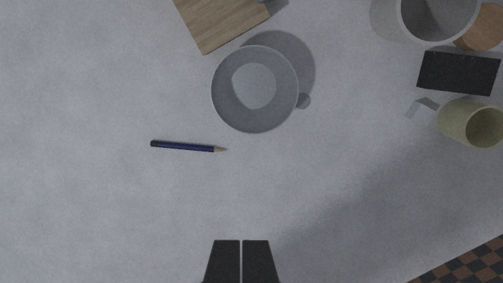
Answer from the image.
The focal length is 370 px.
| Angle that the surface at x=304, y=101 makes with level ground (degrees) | 0 degrees |
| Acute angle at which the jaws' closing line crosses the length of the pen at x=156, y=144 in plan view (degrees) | 5 degrees |
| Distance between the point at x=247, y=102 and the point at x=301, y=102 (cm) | 6.6 cm |
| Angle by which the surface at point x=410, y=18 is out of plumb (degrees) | 90 degrees |
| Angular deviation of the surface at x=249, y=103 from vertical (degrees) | 90 degrees |
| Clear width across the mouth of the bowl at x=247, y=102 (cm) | 9.3 cm |
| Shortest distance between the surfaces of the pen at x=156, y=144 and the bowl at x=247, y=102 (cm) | 4.8 cm |
